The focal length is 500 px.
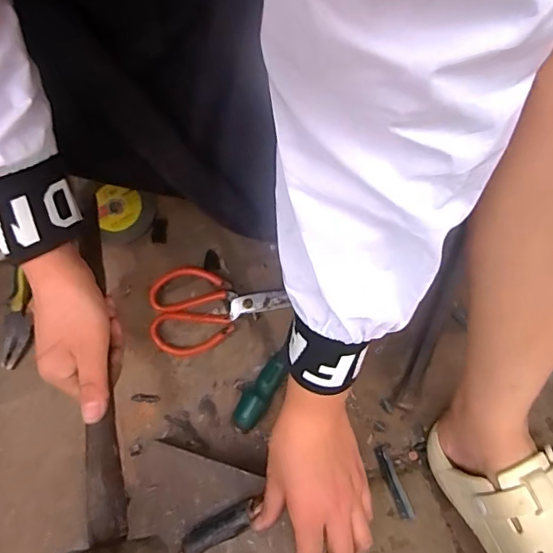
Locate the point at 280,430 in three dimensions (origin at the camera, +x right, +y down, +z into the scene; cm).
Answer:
(0.4, 12.5, 40.4)

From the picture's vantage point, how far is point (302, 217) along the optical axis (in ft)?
0.951

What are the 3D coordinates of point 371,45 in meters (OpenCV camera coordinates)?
(0.038, -0.091, 0.196)

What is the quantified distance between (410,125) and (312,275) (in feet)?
0.414

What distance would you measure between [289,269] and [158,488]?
0.301 metres

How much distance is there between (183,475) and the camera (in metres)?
0.496

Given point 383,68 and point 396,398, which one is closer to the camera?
point 383,68

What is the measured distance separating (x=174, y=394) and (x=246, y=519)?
0.560ft

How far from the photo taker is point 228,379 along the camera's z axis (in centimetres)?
57.8

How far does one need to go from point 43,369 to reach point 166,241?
28.3 cm

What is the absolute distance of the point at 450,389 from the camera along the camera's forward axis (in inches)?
21.82

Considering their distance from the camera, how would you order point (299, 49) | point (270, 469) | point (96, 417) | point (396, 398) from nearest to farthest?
point (299, 49), point (96, 417), point (270, 469), point (396, 398)

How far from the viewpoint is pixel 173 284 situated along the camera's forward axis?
0.616 metres

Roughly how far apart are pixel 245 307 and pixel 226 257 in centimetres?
7.1

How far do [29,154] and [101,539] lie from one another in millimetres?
272

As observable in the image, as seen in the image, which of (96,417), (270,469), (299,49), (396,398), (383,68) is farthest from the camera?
(396,398)

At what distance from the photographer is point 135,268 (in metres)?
0.619

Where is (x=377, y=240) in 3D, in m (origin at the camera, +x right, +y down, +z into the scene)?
(0.058, -0.021, 0.287)

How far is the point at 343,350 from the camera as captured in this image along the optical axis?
1.154 ft

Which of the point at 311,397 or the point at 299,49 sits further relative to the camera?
the point at 311,397

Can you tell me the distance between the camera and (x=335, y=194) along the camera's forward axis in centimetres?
27.3

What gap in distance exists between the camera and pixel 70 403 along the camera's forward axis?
23.37 inches

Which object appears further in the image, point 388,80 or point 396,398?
point 396,398
